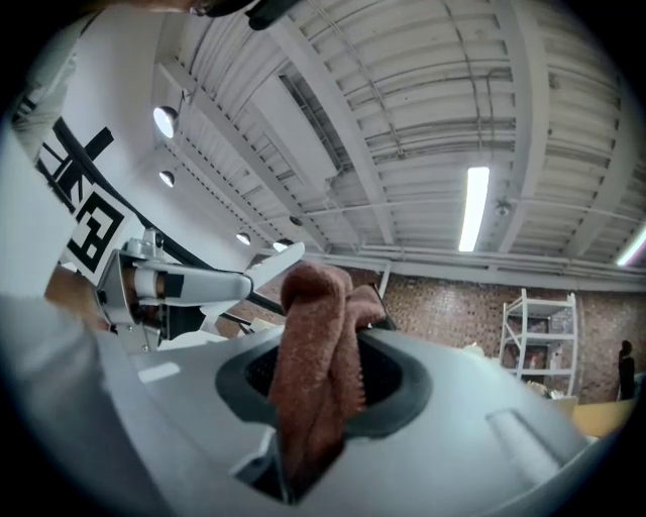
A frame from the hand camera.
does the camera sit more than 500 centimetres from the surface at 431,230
No
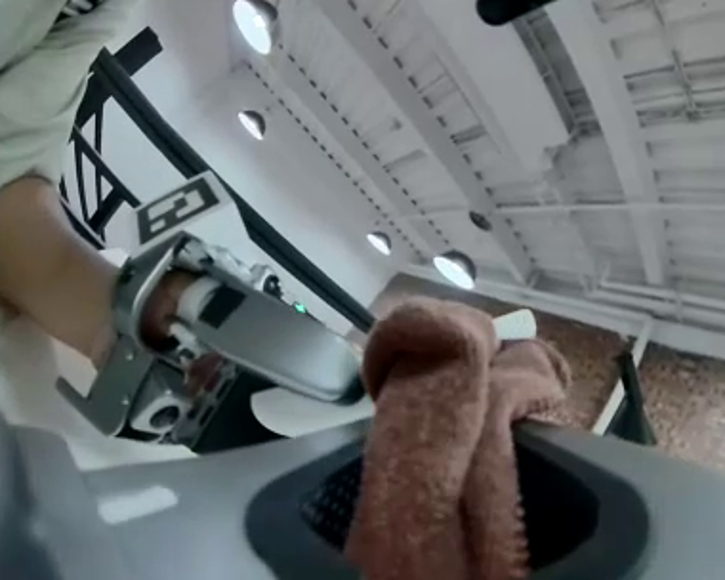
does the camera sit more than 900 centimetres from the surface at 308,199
No
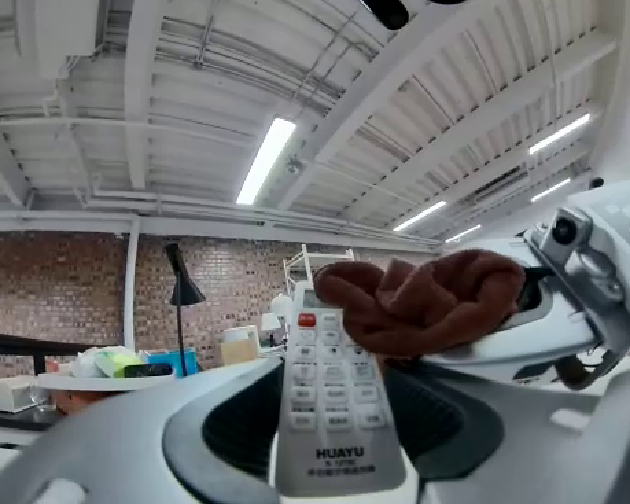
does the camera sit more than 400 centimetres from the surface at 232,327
No
